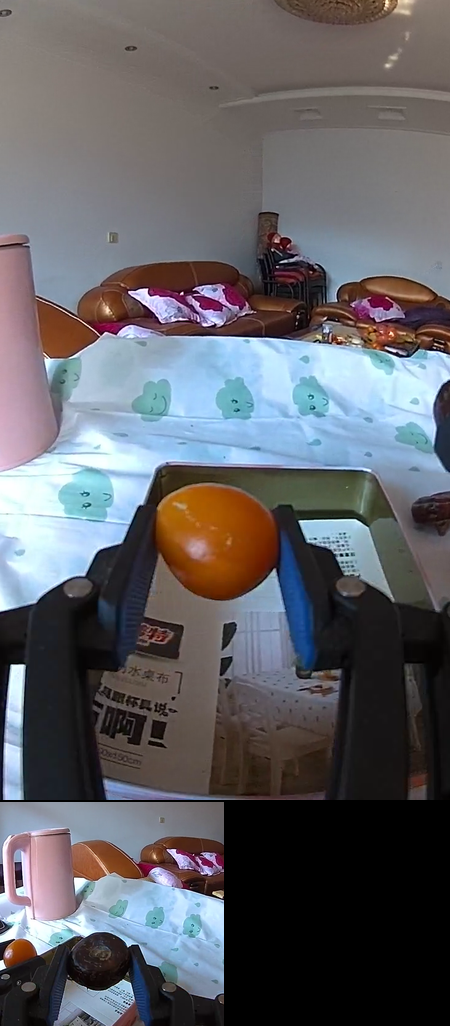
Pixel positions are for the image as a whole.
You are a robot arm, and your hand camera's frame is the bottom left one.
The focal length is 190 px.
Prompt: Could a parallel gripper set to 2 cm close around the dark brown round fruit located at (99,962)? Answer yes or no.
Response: no

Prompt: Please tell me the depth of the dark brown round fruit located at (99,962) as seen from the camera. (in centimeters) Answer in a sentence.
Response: That's 10.1 cm.

